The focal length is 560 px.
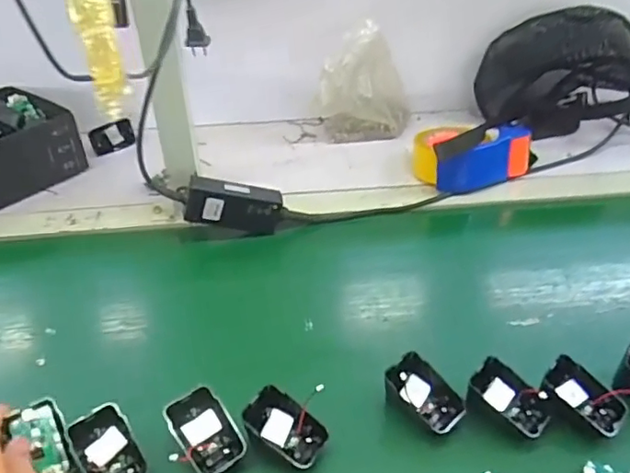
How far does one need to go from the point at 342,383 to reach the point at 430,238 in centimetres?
29.6

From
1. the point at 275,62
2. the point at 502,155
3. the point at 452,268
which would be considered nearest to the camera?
the point at 502,155

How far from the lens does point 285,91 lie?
1.03 m

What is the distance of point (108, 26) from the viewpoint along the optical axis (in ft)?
0.76

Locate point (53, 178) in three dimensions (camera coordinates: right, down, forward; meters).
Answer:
(-0.370, -0.083, 0.798)

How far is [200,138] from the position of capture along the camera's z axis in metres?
0.92

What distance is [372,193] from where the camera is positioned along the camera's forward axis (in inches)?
30.34

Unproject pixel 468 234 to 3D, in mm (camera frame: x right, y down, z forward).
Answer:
(236, -4, 865)

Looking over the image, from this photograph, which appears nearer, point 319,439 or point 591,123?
point 319,439

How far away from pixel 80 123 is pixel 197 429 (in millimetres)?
577

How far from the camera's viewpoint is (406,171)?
2.724 ft

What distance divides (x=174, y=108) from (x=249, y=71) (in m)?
0.38

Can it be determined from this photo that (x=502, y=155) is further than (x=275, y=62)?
No

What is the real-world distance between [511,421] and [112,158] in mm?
661

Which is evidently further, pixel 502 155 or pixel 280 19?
pixel 280 19

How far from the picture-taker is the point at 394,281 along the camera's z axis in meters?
0.93

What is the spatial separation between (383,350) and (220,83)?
1.751 ft

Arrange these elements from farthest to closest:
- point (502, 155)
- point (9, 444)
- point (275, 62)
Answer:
point (275, 62), point (502, 155), point (9, 444)

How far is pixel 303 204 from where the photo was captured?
763 mm

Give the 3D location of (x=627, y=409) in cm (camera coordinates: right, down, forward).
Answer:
(26.8, 14.8, 48.2)

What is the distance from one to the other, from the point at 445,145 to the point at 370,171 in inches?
5.26

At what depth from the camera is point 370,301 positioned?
94.7 centimetres

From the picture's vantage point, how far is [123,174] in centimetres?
81.8
